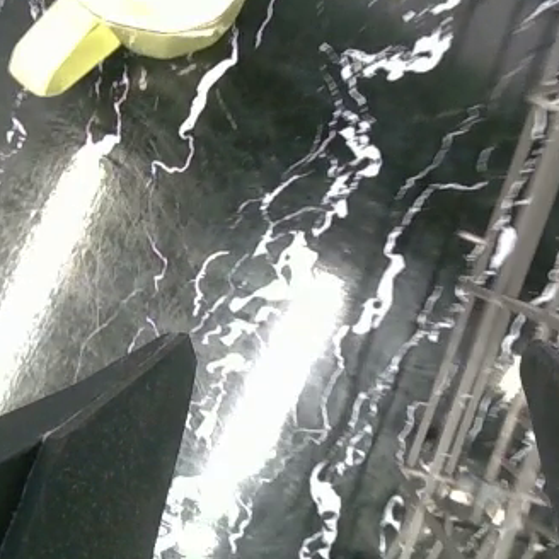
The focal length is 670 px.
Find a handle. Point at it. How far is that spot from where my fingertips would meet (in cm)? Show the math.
Where the fingertips would meet: pixel (358, 353), depth ≈ 14.9 cm
Handle: pixel (67, 40), depth ≈ 24.8 cm
Forward = object depth - fingertip depth = 24.8 - 14.9 = 9.9 cm
Right of the fingertips ≈ -11.1 cm
Down from the fingertips ≈ -10.5 cm
Distance = √(forward² + right² + down²) = √(9.9² + (-11.1)² + (-10.5)²) = 18.2 cm
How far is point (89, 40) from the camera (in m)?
0.263
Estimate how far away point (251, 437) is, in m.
0.392
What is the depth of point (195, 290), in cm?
37.1
